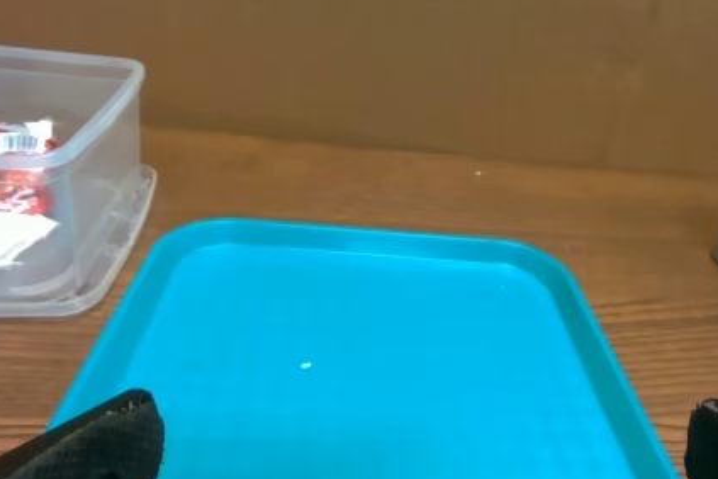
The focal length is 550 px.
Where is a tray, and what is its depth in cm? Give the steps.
Location: (379, 369)
Endpoints: (78, 374), (622, 374)
Apparent span = 622 - 78 = 544 px
Real span ≈ 30.1 cm
Distance = focal length × real span / apparent span = 550 × 30.1 / 544 = 30.4 cm
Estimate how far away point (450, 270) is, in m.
0.427
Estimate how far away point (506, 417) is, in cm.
31.2
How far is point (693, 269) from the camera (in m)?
0.493
